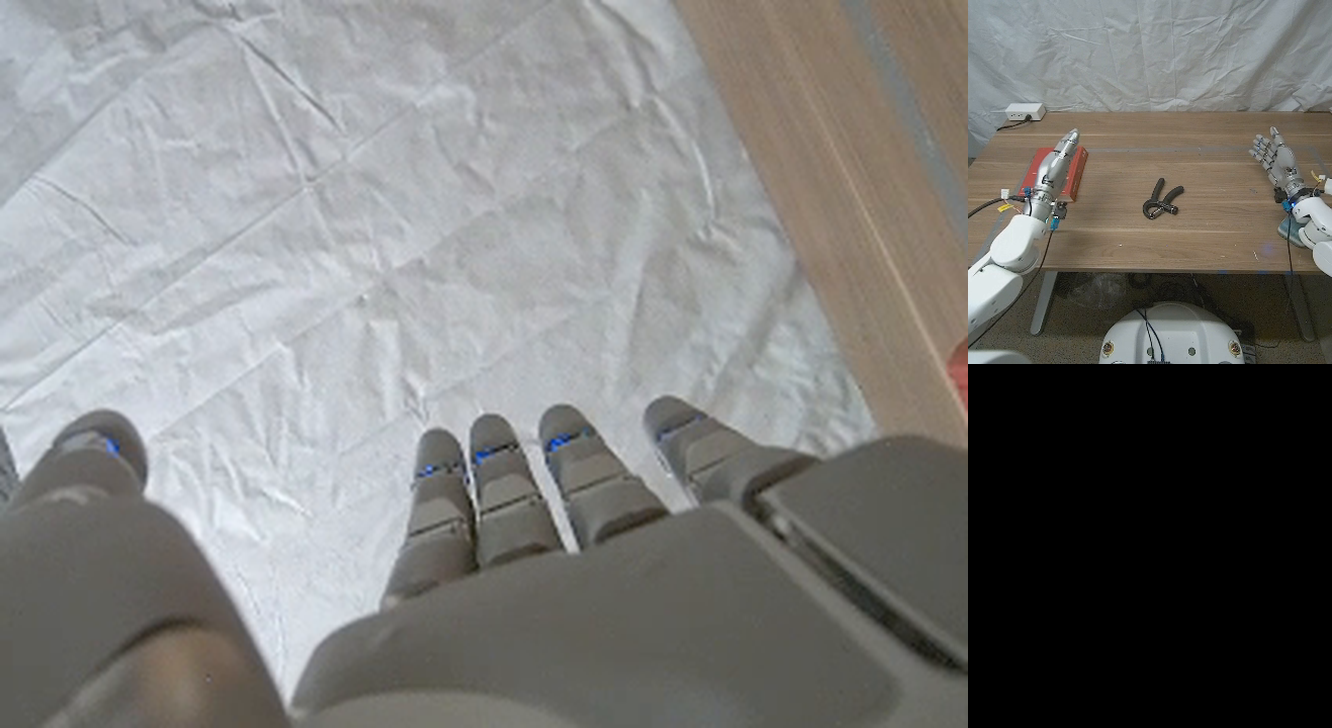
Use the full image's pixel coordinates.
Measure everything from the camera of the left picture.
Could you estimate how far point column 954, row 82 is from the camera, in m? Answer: 0.318 metres.
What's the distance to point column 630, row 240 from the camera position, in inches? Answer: 25.1 inches.
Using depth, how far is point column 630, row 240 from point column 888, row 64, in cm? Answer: 28.6 centimetres.
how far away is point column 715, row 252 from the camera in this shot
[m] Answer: 0.628 metres.
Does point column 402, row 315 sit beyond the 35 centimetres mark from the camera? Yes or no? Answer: Yes.
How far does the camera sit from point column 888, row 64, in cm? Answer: 35.8 centimetres.
